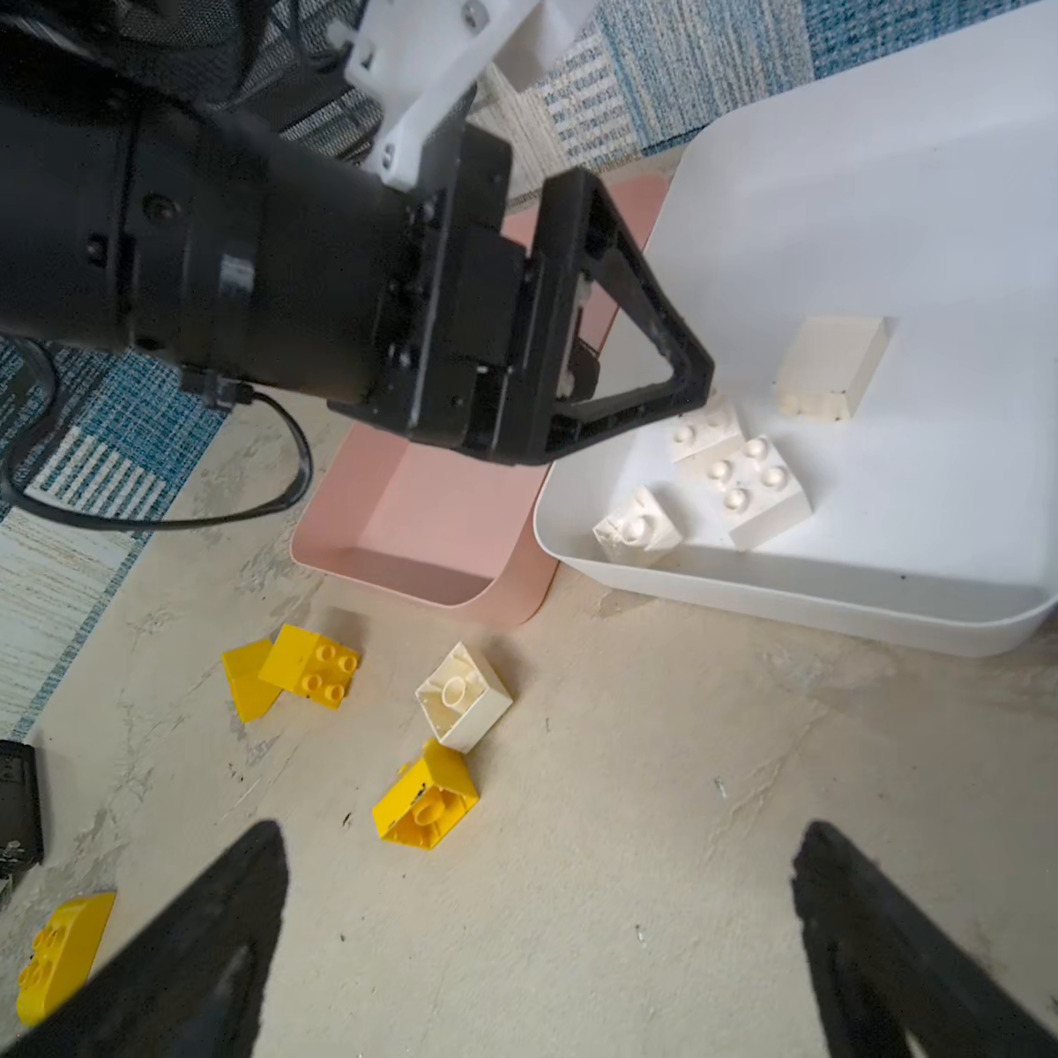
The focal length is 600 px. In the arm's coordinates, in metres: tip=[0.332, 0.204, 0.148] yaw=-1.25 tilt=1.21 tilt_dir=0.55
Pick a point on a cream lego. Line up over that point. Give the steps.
Cream lego: pixel (463, 697)
Where the gripper would land: (764, 942)
Error right in the picture ≈ -0.105 m
Error up in the picture ≈ 0.091 m
Picture right, in the arm's axes = (cos(yaw), sin(yaw)) = (cos(-1.25), sin(-1.25)) = (0.315, -0.949)
Picture up, in the arm's axes = (-sin(yaw), cos(yaw)) = (0.949, 0.315)
Move = error right × picture right + error up × picture up = -0.105 × (0.315, -0.949) + 0.091 × (0.949, 0.315) = (0.053, 0.128) m
New position = tip + move = (0.332, 0.204) + (0.053, 0.128) = (0.385, 0.332) m
Distance to move = √(0.053² + 0.128²) = 0.139 m
Lined up to begin with (within 0.02 m)? 0.139 ≥ 0.02, so no
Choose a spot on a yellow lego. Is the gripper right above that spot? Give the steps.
Yellow lego: pixel (428, 800)
Where the gripper would land: (764, 942)
Error right in the picture ≈ -0.121 m
Error up in the picture ≈ 0.052 m
Picture right, in the arm's axes = (cos(yaw), sin(yaw)) = (cos(-1.25), sin(-1.25)) = (0.315, -0.949)
Picture up, in the arm's axes = (-sin(yaw), cos(yaw)) = (0.949, 0.315)
Move = error right × picture right + error up × picture up = -0.121 × (0.315, -0.949) + 0.052 × (0.949, 0.315) = (0.011, 0.131) m
New position = tip + move = (0.332, 0.204) + (0.011, 0.131) = (0.343, 0.335) m
Distance to move = √(0.011² + 0.131²) = 0.131 m
Lined up (within 0.02 m)? 0.131 ≥ 0.02, so no
